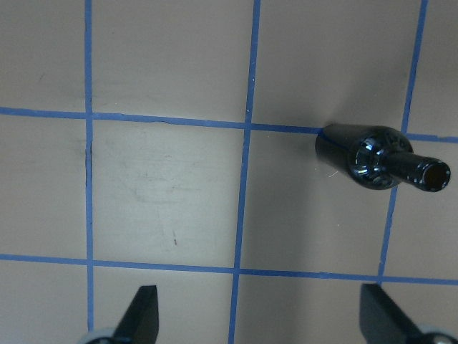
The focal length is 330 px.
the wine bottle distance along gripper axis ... 0.19 meters.
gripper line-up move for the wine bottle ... Right 0.14 meters; up 0.06 meters.
